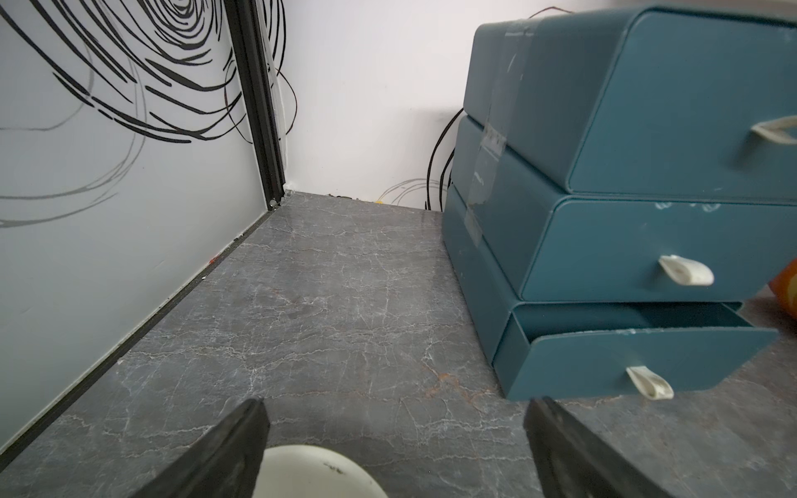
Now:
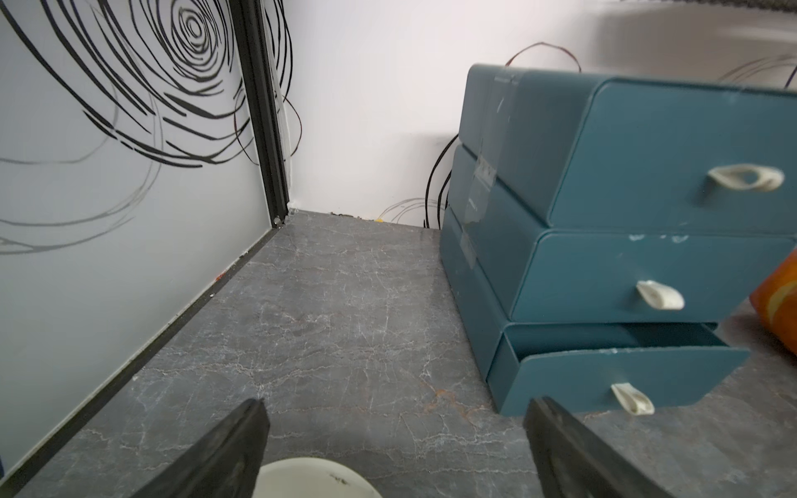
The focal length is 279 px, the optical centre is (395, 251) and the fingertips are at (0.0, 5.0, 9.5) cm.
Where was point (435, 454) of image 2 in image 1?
[438, 440]
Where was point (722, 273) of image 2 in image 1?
[755, 246]
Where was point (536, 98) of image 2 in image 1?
[554, 46]
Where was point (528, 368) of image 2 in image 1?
[539, 349]
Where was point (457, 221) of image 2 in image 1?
[460, 198]
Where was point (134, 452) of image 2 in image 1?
[117, 438]
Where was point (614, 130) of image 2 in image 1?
[648, 74]
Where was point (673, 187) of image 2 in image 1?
[710, 147]
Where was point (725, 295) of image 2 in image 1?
[756, 270]
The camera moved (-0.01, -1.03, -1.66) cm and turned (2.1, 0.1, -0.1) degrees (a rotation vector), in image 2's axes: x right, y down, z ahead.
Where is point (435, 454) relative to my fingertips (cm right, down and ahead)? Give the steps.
Match in image 1: (438, 440)
Lens distortion: small
With the camera's turn undone = (438, 440) rotated by (-2.1, -0.1, 0.1) degrees = (438, 455)
Shift in x = 438 - 435 = 3 px, too small to triangulate
Depth: about 20.7 cm
Right of the camera: about 2.9 cm
Down from the camera: about 14.1 cm
Offset = (right, down, depth) - fingertips = (2.9, 14.1, 20.7) - (0.0, 5.0, 9.5) = (2.9, 9.1, 11.2) cm
Would closing now pinch that exact spot? no
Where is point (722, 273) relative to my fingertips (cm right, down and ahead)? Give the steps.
Match in image 1: (755, 246)
Lens distortion: small
With the camera's turn undone = (755, 246) rotated by (-2.1, -0.1, 0.1) degrees = (754, 257)
Shift in x = 754 - 722 = 32 px
Pixels from centre = 754 - 395 = 359 px
Depth = (focal length * move right - pixels from centre * move ahead) / shift = (279 * (-0.01) - 359 * (-1.66)) / 32 = (-2.79 - (-595.94)) / 32 = 593.15 / 32 = 18.5 cm
Right of the camera: about 21.7 cm
Down from the camera: about 1.3 cm
Offset = (right, down, depth) - fingertips = (21.7, 1.3, 18.5) - (0.0, 5.0, 9.5) = (21.7, -3.7, 9.0) cm
Would closing now pinch that exact spot? no
